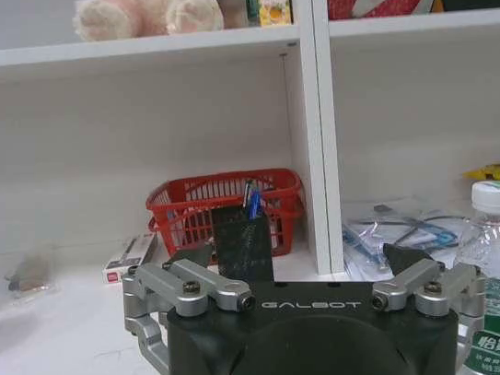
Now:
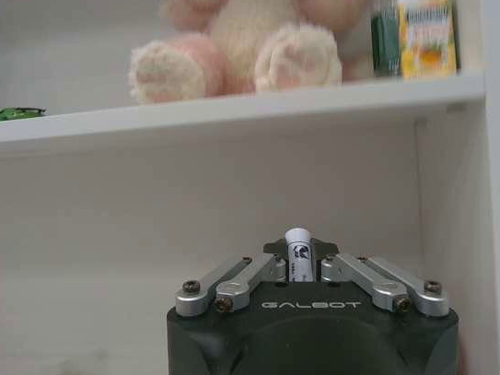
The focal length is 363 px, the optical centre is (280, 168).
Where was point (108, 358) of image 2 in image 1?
[61, 247]
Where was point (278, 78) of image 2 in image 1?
[182, 25]
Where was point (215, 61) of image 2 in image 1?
[135, 10]
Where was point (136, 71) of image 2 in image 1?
[81, 17]
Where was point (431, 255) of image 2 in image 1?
[293, 145]
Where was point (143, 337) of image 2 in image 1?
[89, 227]
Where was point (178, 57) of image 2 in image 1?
[112, 9]
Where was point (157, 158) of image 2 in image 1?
[86, 85]
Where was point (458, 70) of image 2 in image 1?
[292, 21]
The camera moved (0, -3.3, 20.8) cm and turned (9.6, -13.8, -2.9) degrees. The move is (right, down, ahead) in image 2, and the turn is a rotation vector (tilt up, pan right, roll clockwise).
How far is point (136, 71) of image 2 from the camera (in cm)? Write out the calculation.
Same point in image 1: (81, 17)
Lens distortion: small
Without the rotation = (81, 17) rotated by (-9.6, 13.8, 2.9) degrees = (195, 88)
Shift in x = 195 - 136 = 59 px
Pixels from centre = 195 - 280 = -85 px
Depth = (focal length * move right - pixels from centre * move ahead) / shift = (363 * 0 - (-85) * 20.8) / 59 = (0 - (-1768)) / 59 = 1768 / 59 = 30.0 cm
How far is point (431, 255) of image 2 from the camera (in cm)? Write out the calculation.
Same point in image 1: (293, 145)
Lens distortion: small
Without the rotation = (293, 145) rotated by (-9.6, 13.8, 2.9) degrees = (383, 210)
Shift in x = 383 - 431 = -48 px
Pixels from centre = 383 - 280 = 103 px
Depth = (focal length * move right - pixels from centre * move ahead) / shift = (363 * 0 - 103 * 20.8) / (-48) = (0 - 2142.4) / (-48) = -2142.4 / (-48) = 44.6 cm
